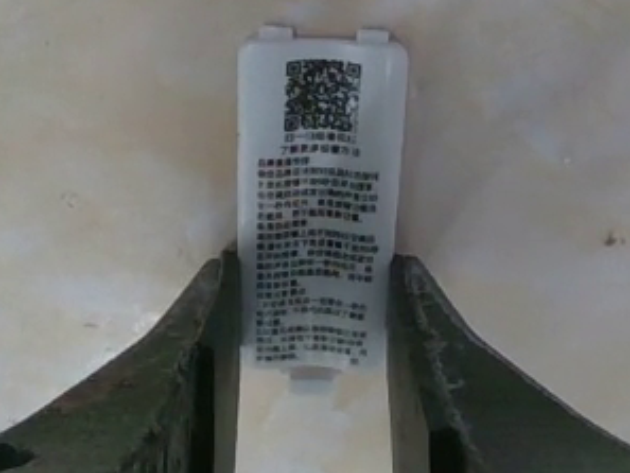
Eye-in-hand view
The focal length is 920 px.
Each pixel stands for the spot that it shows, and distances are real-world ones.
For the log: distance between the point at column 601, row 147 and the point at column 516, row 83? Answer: 0.018 meters
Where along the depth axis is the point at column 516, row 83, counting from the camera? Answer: 0.134 meters
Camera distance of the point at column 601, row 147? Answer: 0.141 meters
